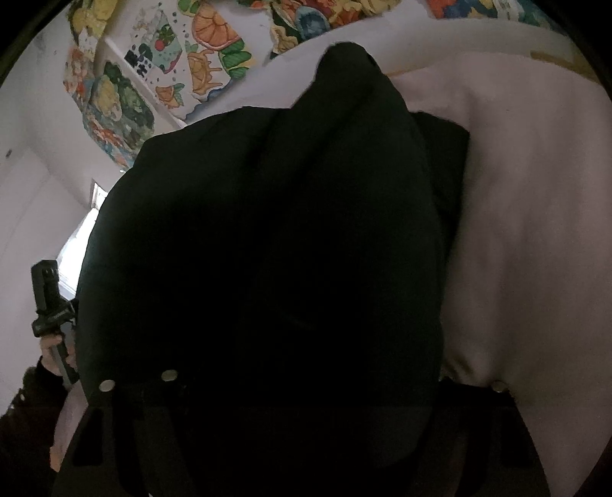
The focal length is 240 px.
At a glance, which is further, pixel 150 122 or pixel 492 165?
pixel 150 122

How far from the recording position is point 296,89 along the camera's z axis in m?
0.308

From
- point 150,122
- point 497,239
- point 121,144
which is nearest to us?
point 497,239

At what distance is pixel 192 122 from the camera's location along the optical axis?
0.424 m

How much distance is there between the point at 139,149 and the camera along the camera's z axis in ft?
1.840

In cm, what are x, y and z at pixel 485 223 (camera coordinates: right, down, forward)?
(7.2, -1.7, 7.0)

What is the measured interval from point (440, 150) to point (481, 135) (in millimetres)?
27

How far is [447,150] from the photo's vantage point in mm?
99

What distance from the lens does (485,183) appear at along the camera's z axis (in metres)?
0.074

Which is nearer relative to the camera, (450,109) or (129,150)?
(450,109)

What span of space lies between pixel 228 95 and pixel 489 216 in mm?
463

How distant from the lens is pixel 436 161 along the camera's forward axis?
0.326ft

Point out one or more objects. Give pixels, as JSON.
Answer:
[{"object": "pink sheet", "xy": [527, 229]}]

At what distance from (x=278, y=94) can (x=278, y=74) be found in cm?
4.0

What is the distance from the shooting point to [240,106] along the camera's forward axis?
0.366 meters

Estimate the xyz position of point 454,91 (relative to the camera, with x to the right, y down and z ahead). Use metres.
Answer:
(0.113, -0.129, 0.109)

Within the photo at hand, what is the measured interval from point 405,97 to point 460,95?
6.4 cm

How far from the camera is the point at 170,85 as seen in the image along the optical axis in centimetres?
32.8
